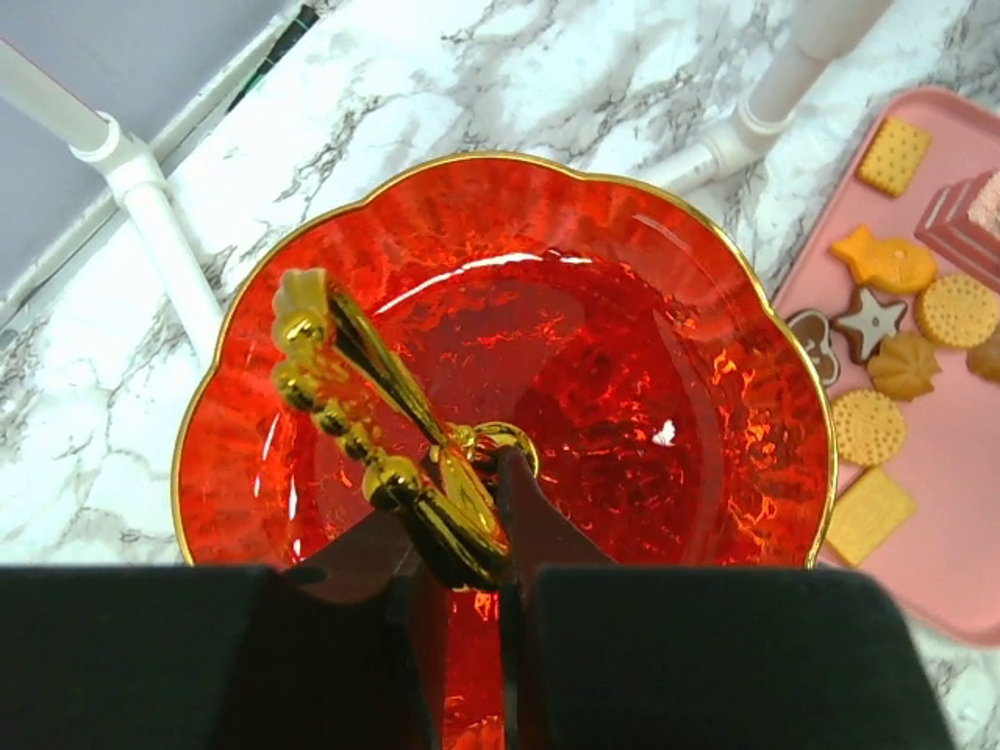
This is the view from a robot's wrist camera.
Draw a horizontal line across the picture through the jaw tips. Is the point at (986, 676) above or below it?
In the picture, the point at (986, 676) is below the jaw tips.
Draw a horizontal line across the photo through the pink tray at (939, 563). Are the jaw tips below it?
No.
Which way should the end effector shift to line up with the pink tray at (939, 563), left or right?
Looks like right.
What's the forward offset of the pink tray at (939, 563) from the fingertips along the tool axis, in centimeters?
Approximately 7.2cm.
